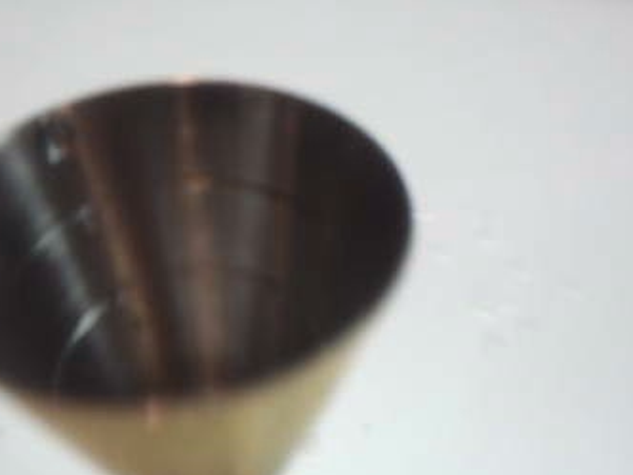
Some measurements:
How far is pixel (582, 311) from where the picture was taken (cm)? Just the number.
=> 23.2
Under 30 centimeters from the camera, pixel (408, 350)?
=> yes
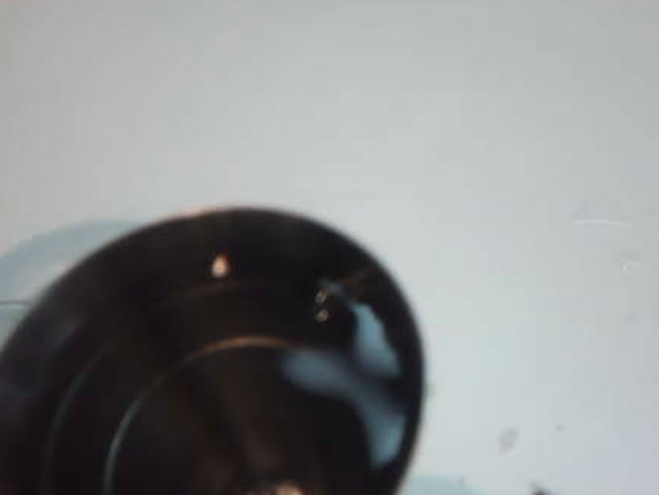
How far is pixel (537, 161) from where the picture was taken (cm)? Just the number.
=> 25.0
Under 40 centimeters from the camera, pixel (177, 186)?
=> yes
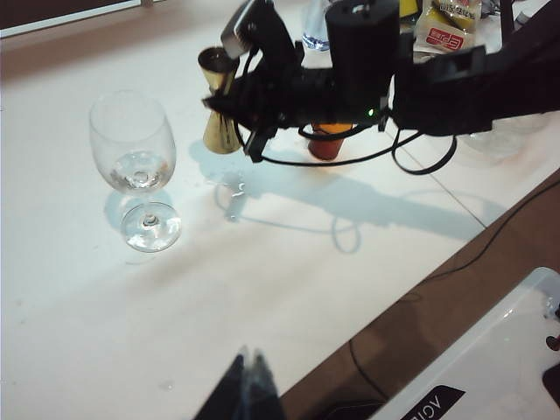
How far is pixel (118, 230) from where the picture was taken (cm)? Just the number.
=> 51.3
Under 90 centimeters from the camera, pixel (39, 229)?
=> yes
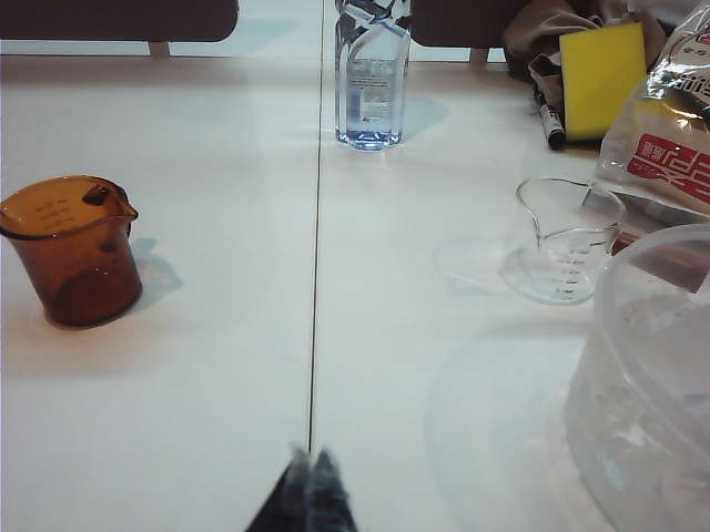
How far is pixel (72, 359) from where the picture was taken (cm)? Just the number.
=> 25.3
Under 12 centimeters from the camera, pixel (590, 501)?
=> no
